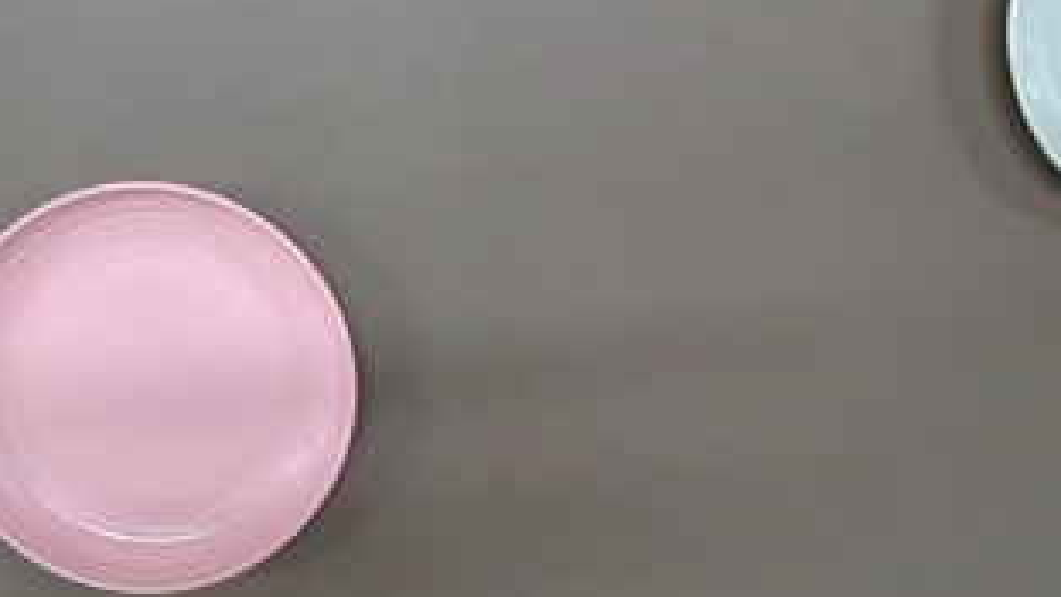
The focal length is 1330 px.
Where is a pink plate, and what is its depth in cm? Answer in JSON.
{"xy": [148, 366], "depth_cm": 63.7}
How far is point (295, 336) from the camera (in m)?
0.632
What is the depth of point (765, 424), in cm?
65.2
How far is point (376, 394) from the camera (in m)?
0.646
